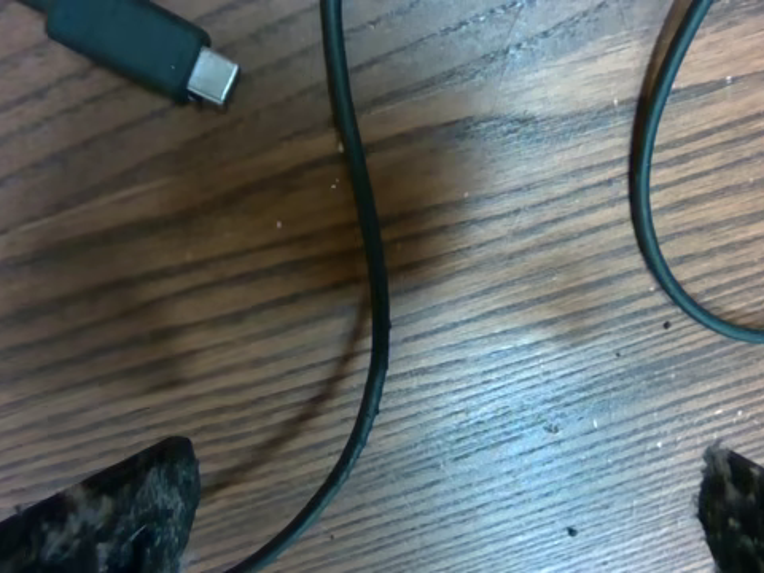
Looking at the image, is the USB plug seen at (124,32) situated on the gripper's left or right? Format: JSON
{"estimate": "left"}
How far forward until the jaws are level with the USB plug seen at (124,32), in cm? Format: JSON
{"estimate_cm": 2.4}
